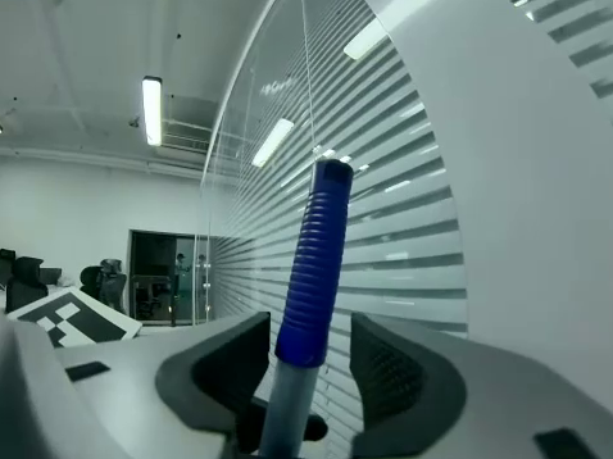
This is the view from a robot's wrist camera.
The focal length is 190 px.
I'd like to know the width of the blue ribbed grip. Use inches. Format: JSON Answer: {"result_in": 1.2}
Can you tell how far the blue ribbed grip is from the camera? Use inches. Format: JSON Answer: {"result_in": 4.7}
